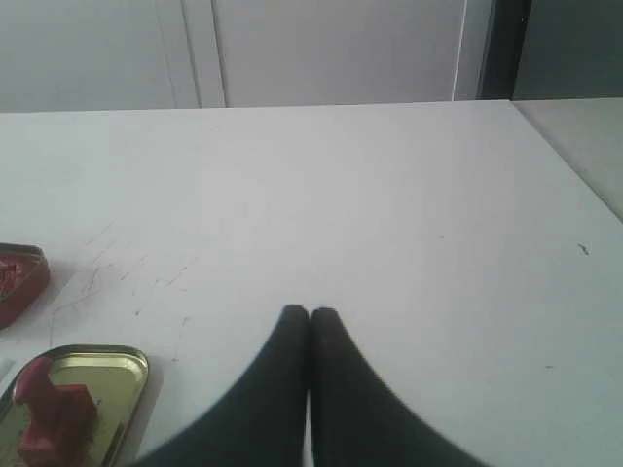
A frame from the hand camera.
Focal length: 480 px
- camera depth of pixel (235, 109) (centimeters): 67
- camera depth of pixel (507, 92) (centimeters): 90
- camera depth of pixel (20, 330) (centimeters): 35
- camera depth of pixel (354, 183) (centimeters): 49
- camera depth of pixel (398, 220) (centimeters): 44
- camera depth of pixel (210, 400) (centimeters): 29
